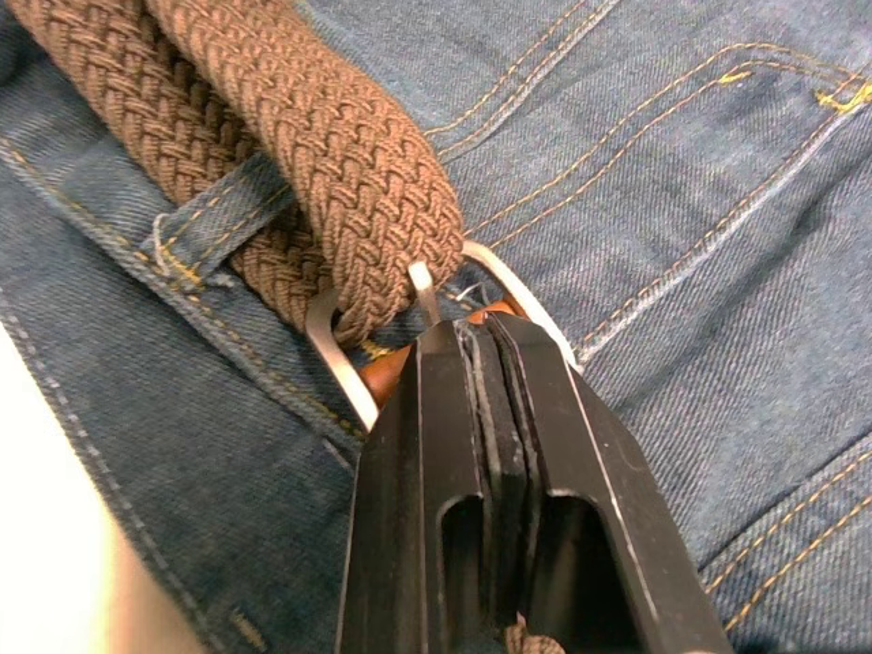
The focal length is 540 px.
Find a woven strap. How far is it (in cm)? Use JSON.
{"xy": [329, 151], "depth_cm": 9.5}
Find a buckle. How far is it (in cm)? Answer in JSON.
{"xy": [424, 292], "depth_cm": 10.0}
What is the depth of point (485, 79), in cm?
15.2
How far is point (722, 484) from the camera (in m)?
0.097
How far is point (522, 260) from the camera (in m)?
0.119
